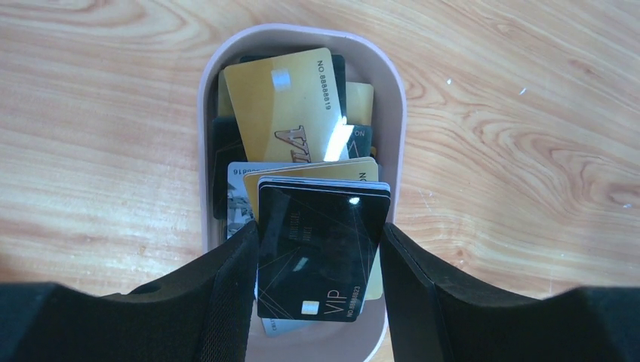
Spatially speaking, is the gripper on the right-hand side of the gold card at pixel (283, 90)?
Yep
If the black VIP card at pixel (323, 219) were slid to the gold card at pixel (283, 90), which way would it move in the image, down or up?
Up
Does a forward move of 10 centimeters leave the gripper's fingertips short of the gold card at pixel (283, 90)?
Nope
